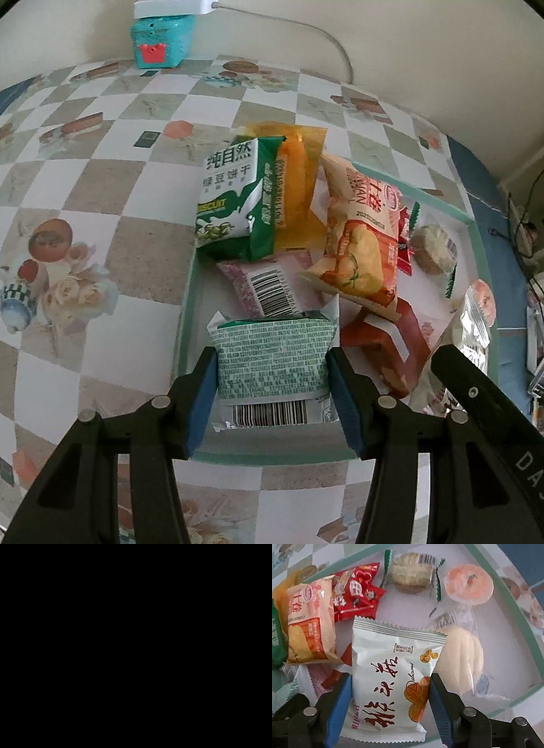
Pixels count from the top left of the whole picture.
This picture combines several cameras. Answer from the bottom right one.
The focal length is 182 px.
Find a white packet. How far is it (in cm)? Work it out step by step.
Position in the image: (393, 674)
Edge pixels: (351, 677), (428, 692)
Apparent size = sqrt((428 - 351)**2 + (692 - 677)**2) = 78 px
Physical size ~ 5.0 cm
Depth = focal length * physical size / apparent size = 182 * 5.0 / 78 = 11.7 cm
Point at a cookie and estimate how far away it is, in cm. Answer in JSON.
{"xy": [410, 568], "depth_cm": 20.1}
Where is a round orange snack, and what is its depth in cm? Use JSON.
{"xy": [468, 583], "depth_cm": 15.6}
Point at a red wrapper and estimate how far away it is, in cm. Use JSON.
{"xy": [354, 592], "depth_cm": 19.0}
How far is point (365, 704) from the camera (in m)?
0.110
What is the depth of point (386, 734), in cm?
11.0
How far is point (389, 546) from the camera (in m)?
0.231
